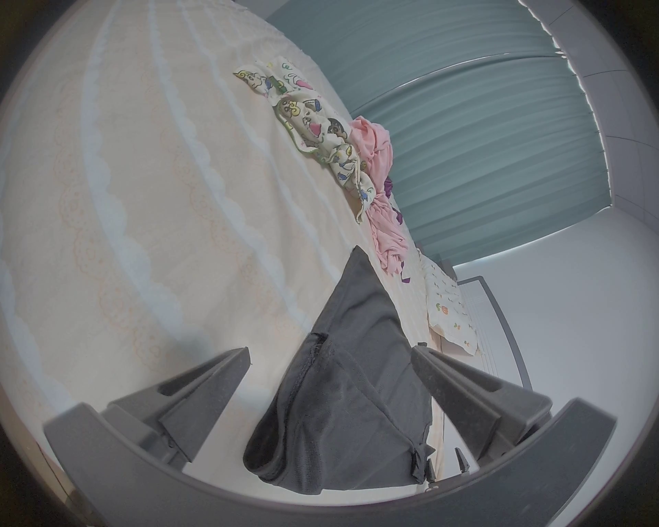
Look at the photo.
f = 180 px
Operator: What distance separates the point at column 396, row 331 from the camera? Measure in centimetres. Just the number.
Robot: 33
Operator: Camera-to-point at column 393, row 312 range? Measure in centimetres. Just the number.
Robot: 31
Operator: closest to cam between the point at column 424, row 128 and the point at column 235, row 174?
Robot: point at column 235, row 174
